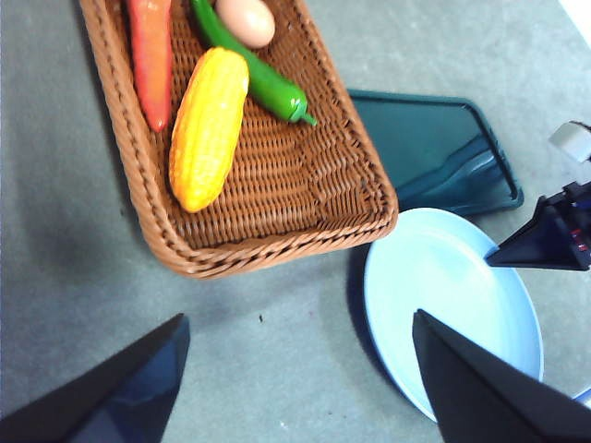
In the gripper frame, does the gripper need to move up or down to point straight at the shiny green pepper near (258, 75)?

It's up in the gripper's frame.

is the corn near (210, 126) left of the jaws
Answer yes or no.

yes

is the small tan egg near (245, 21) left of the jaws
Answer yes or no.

yes

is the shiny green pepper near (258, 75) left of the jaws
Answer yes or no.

yes

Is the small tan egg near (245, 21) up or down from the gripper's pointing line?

You'd move up.

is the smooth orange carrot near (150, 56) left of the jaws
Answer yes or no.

yes

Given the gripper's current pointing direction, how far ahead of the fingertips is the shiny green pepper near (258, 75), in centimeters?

About 28.6 centimeters along the axis.

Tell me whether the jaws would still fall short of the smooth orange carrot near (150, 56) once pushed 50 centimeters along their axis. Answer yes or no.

no

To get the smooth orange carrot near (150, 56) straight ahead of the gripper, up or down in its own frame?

It's up.

